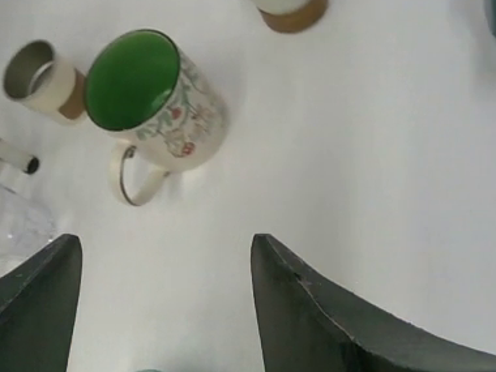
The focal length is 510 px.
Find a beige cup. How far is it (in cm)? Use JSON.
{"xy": [42, 82], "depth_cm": 59.8}
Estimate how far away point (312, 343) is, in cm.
8.5
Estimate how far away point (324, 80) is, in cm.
48.9
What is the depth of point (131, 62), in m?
0.498
